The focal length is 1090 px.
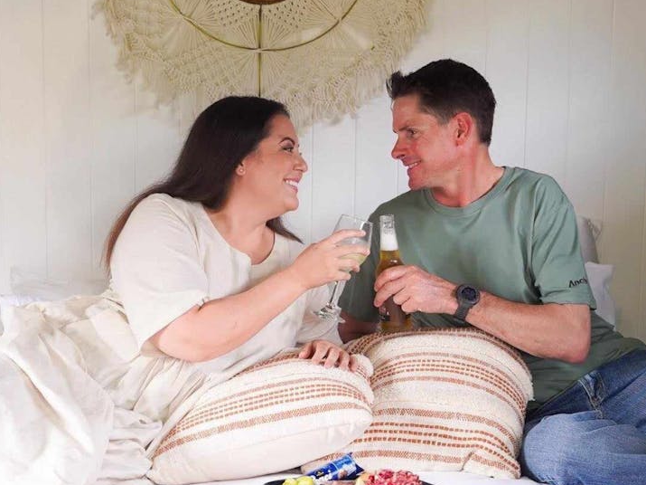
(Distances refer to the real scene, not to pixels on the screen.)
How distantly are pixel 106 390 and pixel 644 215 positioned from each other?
1866mm

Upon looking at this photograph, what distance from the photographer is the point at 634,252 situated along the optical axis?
3.31 metres

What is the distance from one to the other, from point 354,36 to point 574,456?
1509mm

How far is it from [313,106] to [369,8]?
1.03 feet

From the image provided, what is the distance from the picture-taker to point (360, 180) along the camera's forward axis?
10.4 feet

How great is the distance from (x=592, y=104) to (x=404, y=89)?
0.86 metres

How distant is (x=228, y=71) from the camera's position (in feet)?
10.1

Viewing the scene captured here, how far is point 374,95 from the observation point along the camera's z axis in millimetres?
3134

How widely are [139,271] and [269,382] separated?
335mm

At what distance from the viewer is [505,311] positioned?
7.67 feet

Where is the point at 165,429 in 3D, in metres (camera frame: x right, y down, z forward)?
(-0.31, 0.36, 2.11)

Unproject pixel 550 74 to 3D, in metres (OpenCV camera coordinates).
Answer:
(0.67, -0.49, 3.22)

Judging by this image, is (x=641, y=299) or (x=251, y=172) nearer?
(x=251, y=172)

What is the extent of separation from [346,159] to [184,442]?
4.29 feet

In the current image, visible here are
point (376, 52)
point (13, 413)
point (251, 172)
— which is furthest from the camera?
point (376, 52)

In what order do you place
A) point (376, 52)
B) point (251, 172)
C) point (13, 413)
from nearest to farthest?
point (13, 413), point (251, 172), point (376, 52)

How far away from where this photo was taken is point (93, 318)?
2.21 metres

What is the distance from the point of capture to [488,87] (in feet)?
8.59

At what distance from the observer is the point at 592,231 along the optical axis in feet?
10.4

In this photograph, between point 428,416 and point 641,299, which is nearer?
point 428,416

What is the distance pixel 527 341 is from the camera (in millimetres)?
2336

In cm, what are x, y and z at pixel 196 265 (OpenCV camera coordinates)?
(-25, 5, 217)
